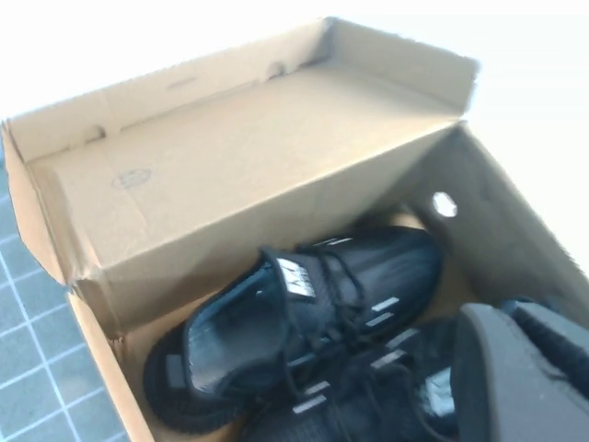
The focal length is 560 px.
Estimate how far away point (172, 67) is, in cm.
50.9
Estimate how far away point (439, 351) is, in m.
0.403
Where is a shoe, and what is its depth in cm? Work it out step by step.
Location: (334, 295)
Edge pixels: (257, 263), (321, 368)
Span in the image = √((321 - 257)² + (368 - 263)²) = 123 px
Real span ≈ 9.5 cm
Depth = focal length · real span / span in the image = 560 · 9.5 / 123 = 43.3 cm
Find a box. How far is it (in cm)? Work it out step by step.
Location: (152, 181)
Edge pixels: (69, 296), (491, 158)
Span in the image = √((491 - 69)² + (296 - 158)²) = 444 px
Real span ≈ 31.8 cm
Depth = focal length · real span / span in the image = 560 · 31.8 / 444 = 40.1 cm
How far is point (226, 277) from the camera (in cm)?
48.3
